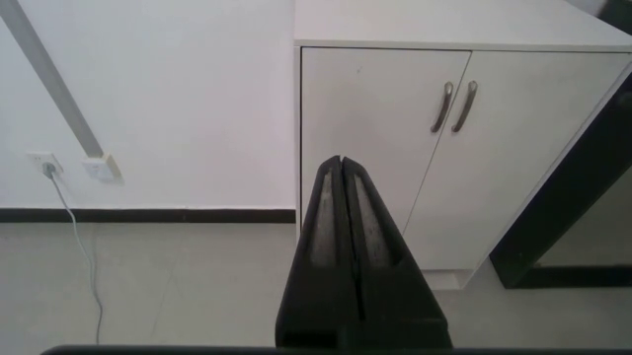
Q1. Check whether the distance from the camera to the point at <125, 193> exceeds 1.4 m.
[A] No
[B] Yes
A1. [A]

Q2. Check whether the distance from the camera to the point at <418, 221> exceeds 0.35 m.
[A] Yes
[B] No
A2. [A]

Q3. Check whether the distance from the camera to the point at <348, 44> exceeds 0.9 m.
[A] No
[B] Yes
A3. [A]

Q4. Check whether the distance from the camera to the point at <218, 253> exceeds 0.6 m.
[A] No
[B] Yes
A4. [B]

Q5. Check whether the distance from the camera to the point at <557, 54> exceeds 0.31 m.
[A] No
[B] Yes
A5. [B]

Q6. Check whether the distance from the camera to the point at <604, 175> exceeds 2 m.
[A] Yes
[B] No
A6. [B]

